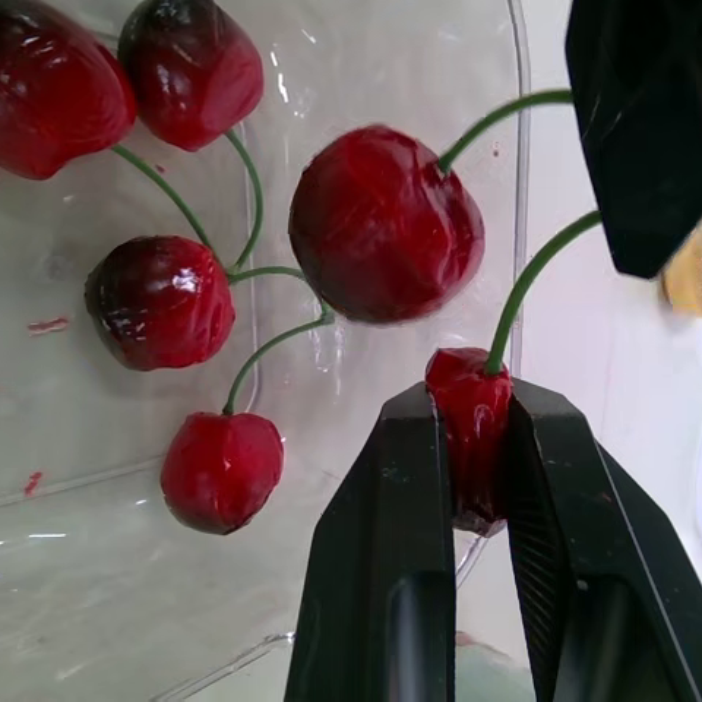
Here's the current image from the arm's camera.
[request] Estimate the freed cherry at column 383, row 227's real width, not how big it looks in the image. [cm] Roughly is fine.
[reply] To grasp the freed cherry at column 383, row 227, the gripper must open about 3cm.
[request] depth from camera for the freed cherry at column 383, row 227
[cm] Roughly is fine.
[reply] Looking through the camera, the freed cherry at column 383, row 227 is about 8cm away.
